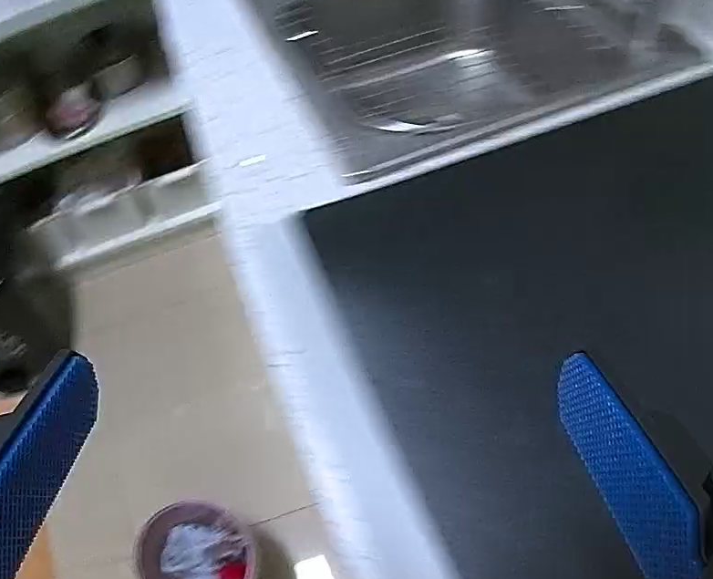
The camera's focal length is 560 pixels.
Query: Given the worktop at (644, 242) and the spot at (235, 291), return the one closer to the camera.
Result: the worktop at (644, 242)
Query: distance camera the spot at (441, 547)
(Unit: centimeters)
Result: 25.0 cm
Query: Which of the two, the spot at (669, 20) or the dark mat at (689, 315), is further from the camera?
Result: the spot at (669, 20)
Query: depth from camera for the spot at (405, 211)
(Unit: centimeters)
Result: 37.0 cm
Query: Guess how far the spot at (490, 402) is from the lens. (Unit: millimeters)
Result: 290 mm
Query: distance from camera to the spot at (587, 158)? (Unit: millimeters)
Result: 385 mm
